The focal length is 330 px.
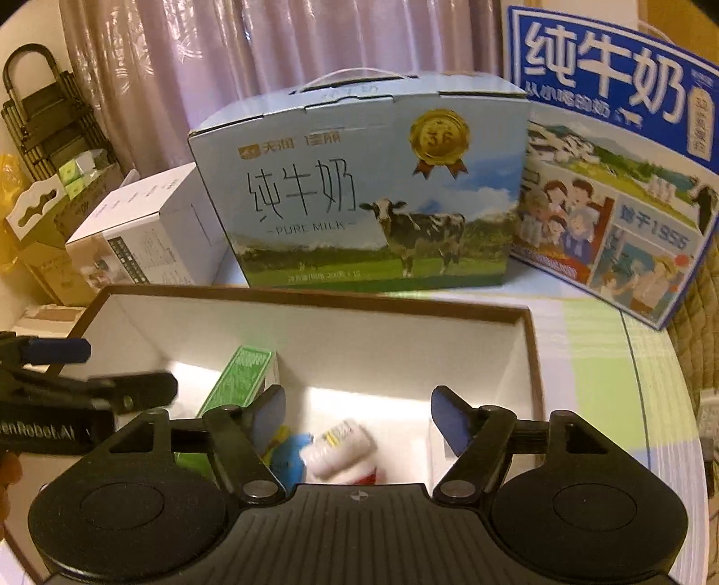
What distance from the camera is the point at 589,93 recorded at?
183 mm

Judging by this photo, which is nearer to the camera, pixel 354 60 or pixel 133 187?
pixel 133 187

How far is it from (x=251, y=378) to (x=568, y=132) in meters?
0.329

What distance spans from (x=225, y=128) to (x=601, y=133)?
310 mm

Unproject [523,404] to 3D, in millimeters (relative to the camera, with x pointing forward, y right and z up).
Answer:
(153, 84, -47)

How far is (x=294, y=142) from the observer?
0.230m

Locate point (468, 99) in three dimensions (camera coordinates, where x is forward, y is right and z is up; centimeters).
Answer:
(19.6, 7.8, 15.1)

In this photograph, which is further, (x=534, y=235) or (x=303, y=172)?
(x=534, y=235)

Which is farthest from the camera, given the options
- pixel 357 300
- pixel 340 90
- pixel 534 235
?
pixel 534 235

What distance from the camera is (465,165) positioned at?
0.775 feet

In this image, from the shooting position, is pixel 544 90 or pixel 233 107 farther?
pixel 233 107

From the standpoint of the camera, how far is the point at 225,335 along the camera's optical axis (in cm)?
24.9

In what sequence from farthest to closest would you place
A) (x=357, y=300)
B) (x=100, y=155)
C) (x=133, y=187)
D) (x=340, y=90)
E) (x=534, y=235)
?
(x=100, y=155) > (x=133, y=187) > (x=534, y=235) > (x=340, y=90) > (x=357, y=300)

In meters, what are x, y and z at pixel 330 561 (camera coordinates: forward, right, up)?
(0.040, -0.004, -0.037)

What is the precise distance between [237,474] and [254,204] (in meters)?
0.256

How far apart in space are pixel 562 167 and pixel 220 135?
29.8 centimetres

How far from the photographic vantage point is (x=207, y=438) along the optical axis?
8.2 centimetres

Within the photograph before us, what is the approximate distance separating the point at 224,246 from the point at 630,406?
0.514 meters

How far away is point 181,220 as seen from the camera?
1.087 feet

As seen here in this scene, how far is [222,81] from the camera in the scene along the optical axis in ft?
3.223

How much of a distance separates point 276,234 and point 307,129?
106 mm

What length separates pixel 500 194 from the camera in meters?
0.252

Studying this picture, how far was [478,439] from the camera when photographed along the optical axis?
0.077m
